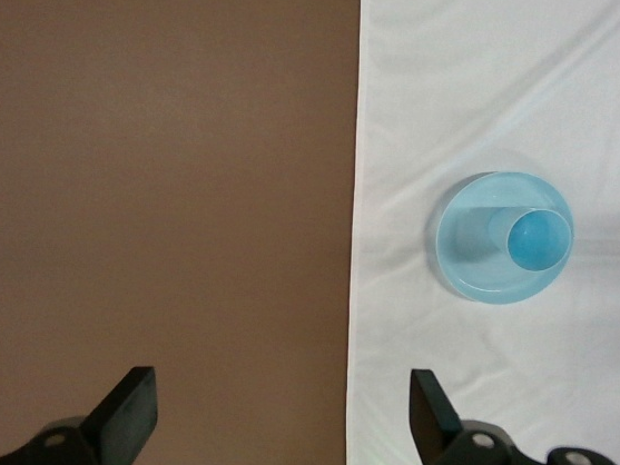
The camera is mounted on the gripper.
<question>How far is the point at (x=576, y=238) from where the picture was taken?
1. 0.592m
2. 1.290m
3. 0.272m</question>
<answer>1. 0.592m</answer>
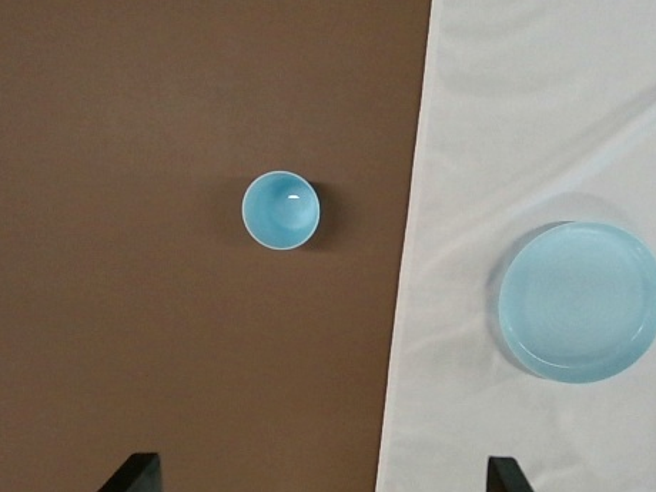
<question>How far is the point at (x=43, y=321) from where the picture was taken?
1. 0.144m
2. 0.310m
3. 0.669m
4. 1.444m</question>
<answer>3. 0.669m</answer>
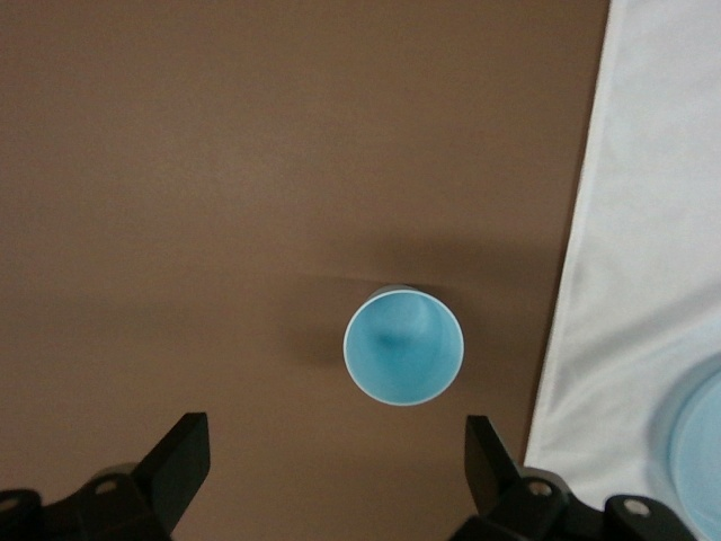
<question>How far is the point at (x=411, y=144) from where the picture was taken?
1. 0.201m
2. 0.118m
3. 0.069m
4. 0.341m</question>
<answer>4. 0.341m</answer>
